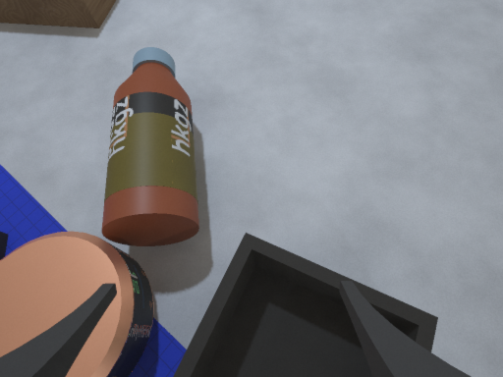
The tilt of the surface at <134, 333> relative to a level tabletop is 90 degrees.
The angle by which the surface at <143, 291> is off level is 90 degrees.
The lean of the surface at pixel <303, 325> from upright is 90 degrees.
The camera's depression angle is 63 degrees.
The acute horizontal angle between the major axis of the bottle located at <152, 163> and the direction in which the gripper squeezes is 82 degrees.
